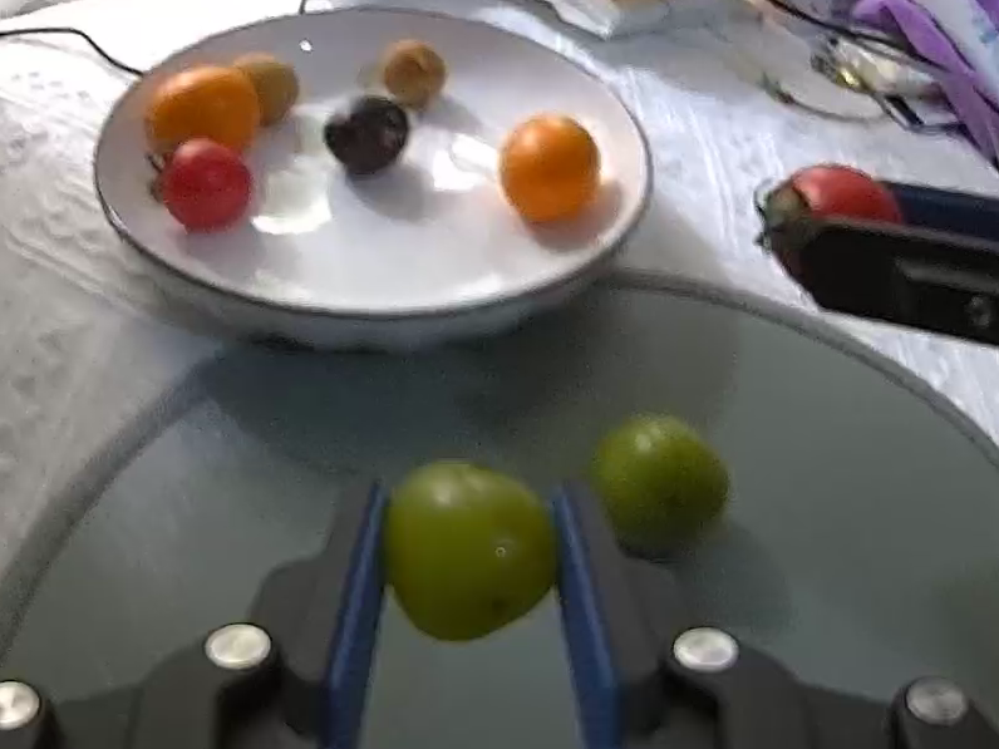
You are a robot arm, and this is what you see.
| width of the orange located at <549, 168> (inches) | 1.2 |
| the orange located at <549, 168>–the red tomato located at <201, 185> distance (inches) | 4.1 |
